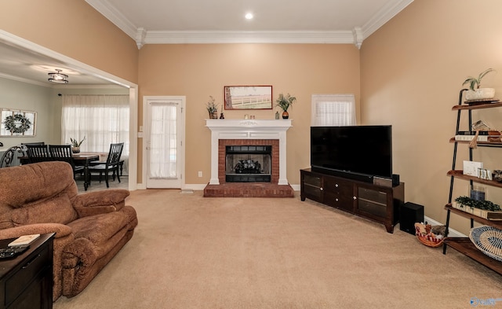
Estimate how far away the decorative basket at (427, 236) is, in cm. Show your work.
Edge pixels: (414, 223), (440, 246)
Actual size ≈ 38.5 cm
Apparent size = sqrt((440 - 414)^2 + (246 - 223)^2) = 35 px
Focal length ≈ 220 px
Distance = focal length * actual size / apparent size = 220 * 38.5 / 35 = 242.0 cm
